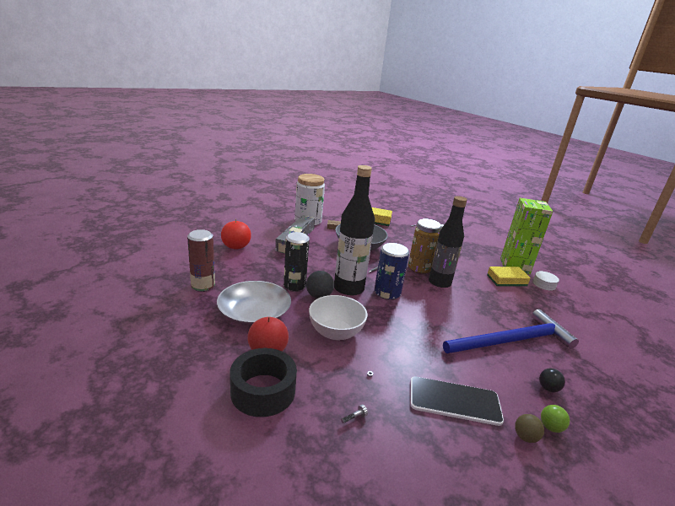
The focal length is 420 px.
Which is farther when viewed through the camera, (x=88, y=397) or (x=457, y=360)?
(x=457, y=360)

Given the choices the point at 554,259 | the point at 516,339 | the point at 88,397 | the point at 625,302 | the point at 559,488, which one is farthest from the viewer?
the point at 554,259

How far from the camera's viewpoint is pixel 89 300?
0.889 m

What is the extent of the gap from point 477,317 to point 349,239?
1.144ft

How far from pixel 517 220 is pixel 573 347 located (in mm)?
383

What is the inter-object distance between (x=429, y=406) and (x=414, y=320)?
251mm

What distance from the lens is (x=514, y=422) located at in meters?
0.711

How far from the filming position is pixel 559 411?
68.6 cm

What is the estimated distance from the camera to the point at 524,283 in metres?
1.121

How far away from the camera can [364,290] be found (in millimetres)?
1030

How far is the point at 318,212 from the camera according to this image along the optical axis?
51.90 inches

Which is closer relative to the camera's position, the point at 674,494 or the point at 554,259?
the point at 674,494

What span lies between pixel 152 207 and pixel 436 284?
0.907 meters

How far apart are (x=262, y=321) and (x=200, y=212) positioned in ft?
2.287

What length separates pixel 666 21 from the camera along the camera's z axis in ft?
5.284

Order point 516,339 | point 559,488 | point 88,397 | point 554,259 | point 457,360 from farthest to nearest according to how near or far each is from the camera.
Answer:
1. point 554,259
2. point 516,339
3. point 457,360
4. point 88,397
5. point 559,488

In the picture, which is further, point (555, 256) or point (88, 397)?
point (555, 256)

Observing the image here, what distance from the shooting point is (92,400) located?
0.666m

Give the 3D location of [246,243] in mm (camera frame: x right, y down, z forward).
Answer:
(-244, -26, 1137)

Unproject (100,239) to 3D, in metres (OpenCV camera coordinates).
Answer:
(-0.628, -0.035, 1.124)

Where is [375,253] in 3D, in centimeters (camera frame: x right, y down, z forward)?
(10.8, 0.1, 121.2)

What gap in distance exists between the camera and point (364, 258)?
96.7 cm

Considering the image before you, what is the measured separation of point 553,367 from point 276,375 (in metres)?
0.550
